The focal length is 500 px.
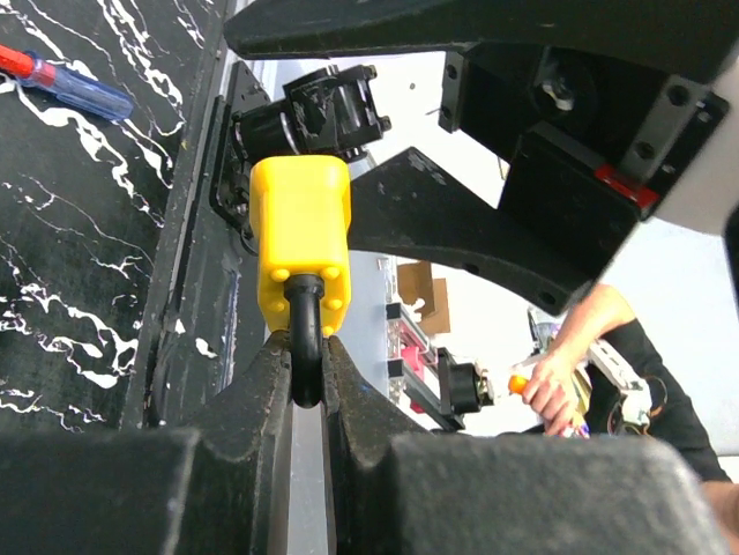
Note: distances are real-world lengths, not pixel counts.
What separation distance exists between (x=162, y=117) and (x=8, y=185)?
0.550ft

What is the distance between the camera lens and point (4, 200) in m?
0.25

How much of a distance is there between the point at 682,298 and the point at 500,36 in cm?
278.9

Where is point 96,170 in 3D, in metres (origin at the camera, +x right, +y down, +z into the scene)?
(-0.185, -0.073, 0.320)

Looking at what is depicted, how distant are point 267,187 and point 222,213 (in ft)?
1.13

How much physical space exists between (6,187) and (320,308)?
8.98 inches

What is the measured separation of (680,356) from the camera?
94.68 inches

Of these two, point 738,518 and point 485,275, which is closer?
point 485,275

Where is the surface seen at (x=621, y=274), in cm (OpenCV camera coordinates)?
(124.9, -1.4, 263.2)

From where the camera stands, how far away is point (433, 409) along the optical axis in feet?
3.42

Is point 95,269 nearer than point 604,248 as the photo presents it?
No

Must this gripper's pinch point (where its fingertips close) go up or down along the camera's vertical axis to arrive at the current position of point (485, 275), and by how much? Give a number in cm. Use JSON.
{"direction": "up", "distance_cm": 2.0}

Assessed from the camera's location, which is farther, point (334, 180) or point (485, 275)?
point (485, 275)

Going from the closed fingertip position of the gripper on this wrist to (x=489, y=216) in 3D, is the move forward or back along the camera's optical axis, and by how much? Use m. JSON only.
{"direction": "forward", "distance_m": 0.065}

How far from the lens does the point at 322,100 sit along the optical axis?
1.449 feet

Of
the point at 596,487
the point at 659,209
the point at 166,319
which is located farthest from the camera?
the point at 166,319

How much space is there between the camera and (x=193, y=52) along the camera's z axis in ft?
1.52

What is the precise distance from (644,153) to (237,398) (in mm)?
143

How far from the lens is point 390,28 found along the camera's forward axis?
0.13 m

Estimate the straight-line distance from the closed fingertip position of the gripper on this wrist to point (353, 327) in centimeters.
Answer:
58.5

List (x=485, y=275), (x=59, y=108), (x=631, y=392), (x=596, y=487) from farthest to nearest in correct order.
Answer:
(x=631, y=392) → (x=59, y=108) → (x=485, y=275) → (x=596, y=487)

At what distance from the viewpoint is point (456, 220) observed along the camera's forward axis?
21.1 cm

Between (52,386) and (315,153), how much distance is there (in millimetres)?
297

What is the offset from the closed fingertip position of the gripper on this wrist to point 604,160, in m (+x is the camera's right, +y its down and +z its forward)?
(0.097, -0.058, 0.028)

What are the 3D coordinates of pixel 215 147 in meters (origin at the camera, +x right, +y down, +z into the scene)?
(-0.149, -0.125, 0.468)

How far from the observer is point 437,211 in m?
0.21

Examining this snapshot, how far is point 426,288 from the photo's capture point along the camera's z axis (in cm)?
244.6
